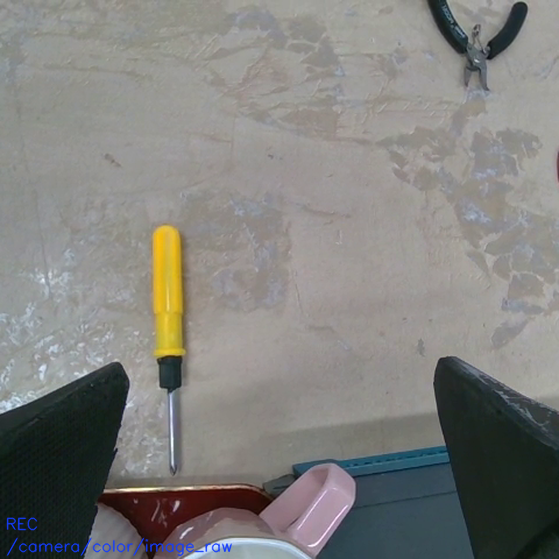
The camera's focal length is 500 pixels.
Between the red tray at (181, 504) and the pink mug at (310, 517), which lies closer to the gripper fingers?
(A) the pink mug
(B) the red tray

(A) the pink mug

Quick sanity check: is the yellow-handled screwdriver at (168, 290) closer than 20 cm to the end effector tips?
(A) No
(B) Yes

(B) Yes

